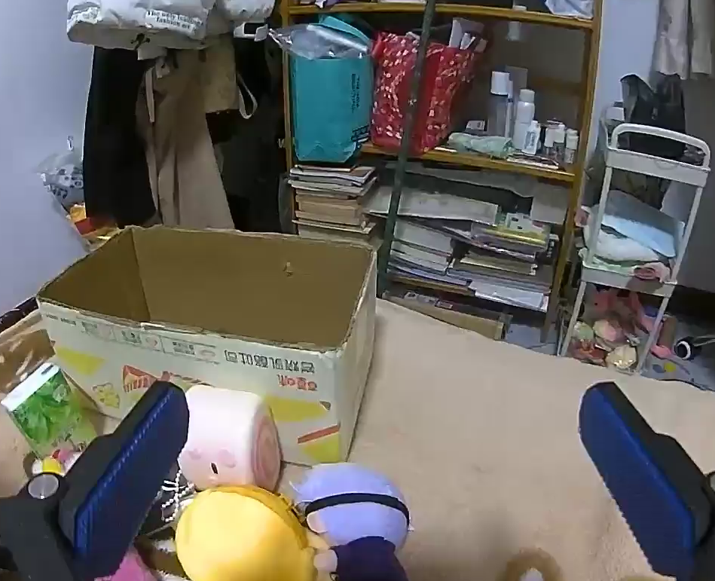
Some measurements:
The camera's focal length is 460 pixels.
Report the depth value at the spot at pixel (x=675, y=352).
approximately 0.989 meters
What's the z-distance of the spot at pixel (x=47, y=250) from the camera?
approximately 1.128 meters
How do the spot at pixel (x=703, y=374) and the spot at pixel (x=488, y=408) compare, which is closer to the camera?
the spot at pixel (x=488, y=408)
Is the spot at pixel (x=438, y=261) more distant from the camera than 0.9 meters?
yep
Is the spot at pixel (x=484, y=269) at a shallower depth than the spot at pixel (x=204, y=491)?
nope
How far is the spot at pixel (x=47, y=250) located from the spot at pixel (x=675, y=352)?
approximately 1.739 meters
